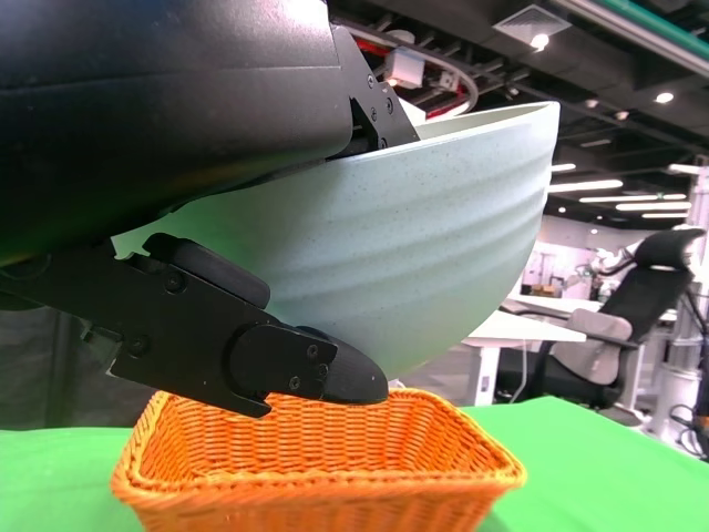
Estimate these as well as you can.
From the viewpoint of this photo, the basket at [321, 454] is 44 cm away.
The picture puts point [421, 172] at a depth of 10 cm.
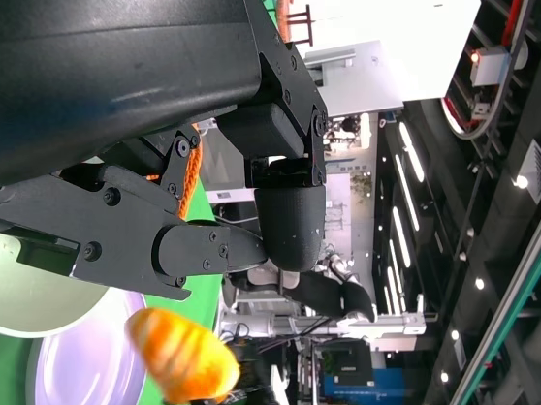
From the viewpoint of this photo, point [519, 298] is 405 cm away.
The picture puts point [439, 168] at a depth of 581 cm.
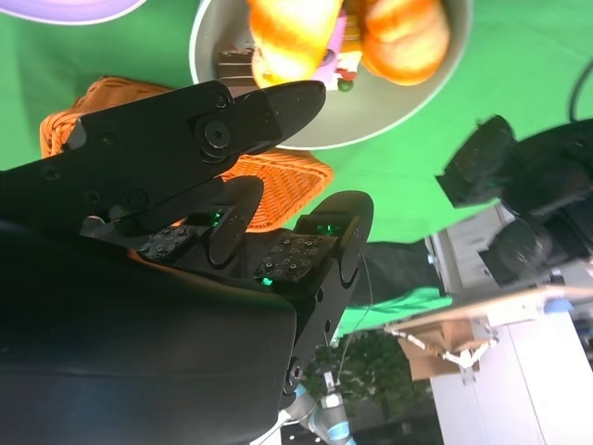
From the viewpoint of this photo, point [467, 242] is 237 cm away.
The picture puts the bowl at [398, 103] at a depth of 33 cm.
